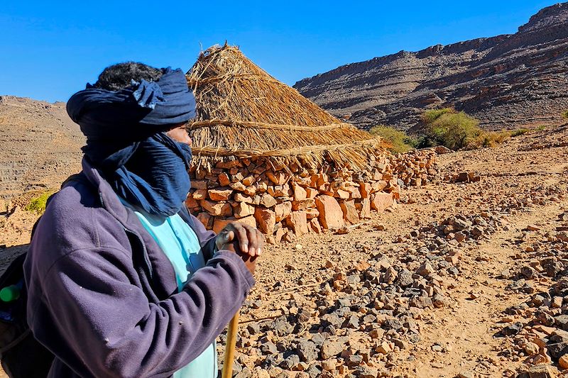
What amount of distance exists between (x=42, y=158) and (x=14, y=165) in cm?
214

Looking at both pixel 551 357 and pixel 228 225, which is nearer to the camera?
pixel 228 225

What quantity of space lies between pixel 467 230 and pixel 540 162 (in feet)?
23.7

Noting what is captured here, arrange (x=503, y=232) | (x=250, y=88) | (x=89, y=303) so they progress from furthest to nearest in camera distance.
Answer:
1. (x=250, y=88)
2. (x=503, y=232)
3. (x=89, y=303)

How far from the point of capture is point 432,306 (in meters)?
3.40

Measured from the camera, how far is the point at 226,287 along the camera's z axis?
1.05 metres

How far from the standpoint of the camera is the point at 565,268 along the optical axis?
3807mm

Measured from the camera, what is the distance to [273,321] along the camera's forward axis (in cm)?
339

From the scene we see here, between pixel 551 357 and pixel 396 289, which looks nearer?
pixel 551 357

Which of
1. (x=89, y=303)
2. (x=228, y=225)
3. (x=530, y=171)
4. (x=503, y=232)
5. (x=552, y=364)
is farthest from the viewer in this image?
(x=530, y=171)

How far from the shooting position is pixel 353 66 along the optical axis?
2881 inches

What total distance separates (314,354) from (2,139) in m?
31.3

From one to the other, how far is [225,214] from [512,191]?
5.26 meters

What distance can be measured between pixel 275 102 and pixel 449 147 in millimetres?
14989

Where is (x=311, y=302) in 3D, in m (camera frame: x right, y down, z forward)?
(0.24, 0.99, 3.73)

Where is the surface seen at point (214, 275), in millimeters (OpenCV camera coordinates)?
(-172, 213, 1050)

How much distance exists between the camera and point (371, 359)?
8.98 feet

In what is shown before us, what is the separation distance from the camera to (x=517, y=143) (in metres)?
16.2

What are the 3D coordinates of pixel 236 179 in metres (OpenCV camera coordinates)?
(-0.62, -0.12, 5.55)

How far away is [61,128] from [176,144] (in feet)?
124

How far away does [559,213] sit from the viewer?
5746 mm

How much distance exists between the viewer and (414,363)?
8.90ft

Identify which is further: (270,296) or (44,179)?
(44,179)
